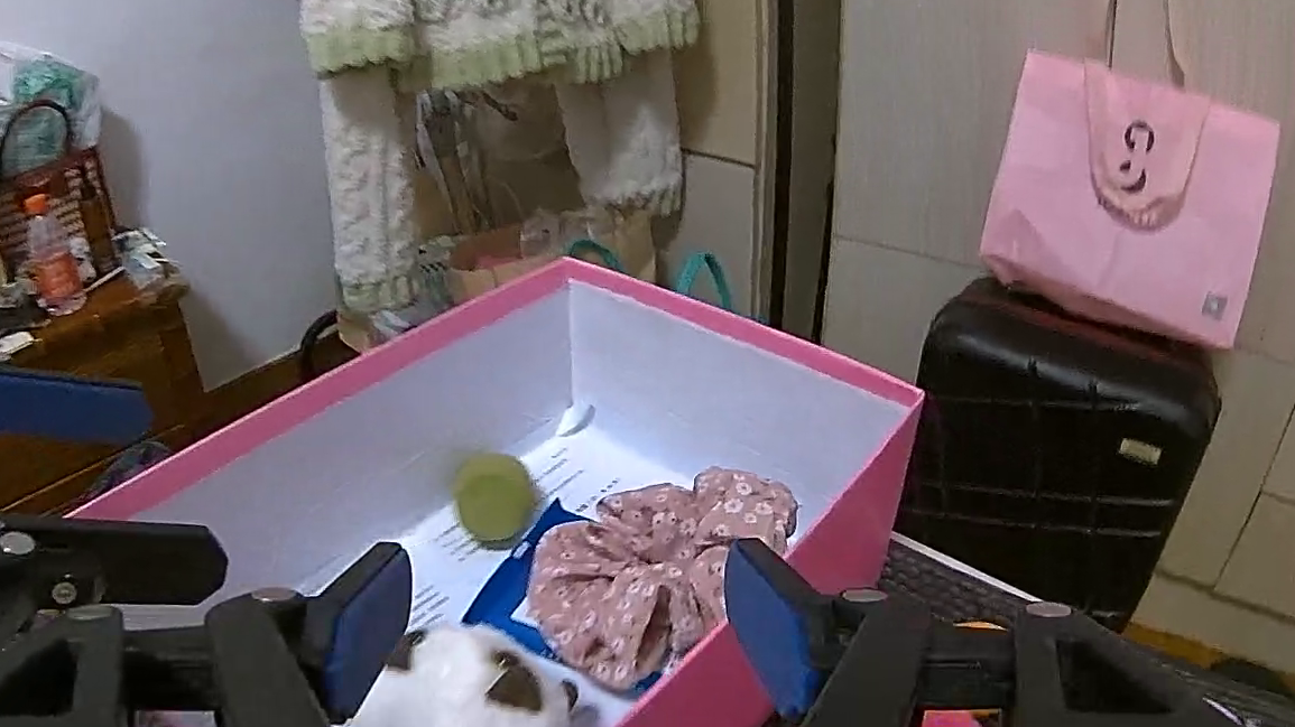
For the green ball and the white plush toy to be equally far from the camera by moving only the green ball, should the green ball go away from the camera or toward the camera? toward the camera
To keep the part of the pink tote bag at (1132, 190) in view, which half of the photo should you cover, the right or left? left
